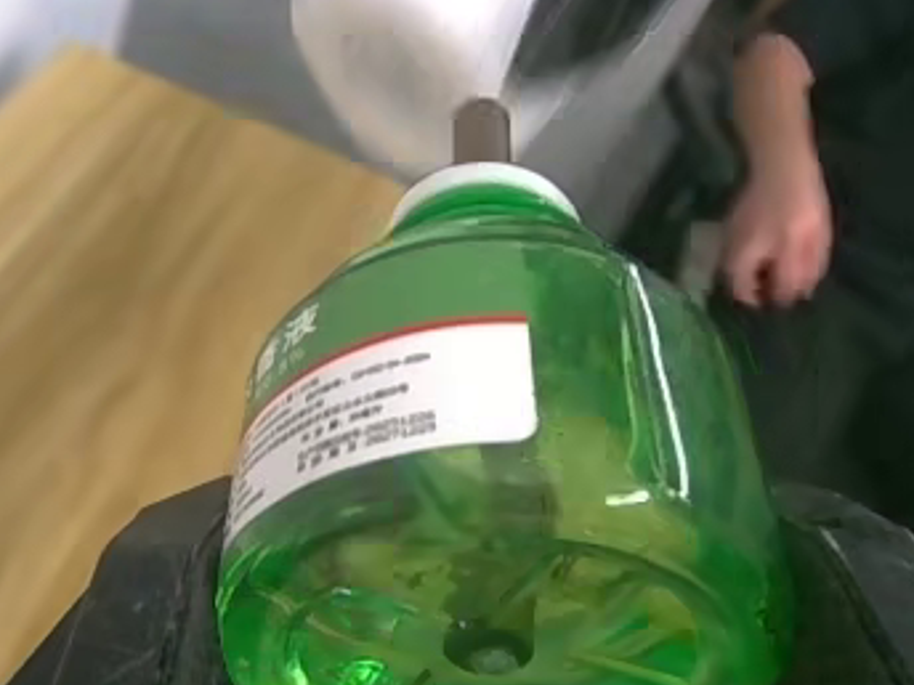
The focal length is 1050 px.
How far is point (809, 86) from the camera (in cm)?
91.2
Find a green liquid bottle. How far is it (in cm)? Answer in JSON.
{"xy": [503, 561], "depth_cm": 6.8}
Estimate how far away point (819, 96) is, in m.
0.918
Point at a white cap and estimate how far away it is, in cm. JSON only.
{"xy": [460, 176], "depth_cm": 10.1}
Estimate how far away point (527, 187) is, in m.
0.098
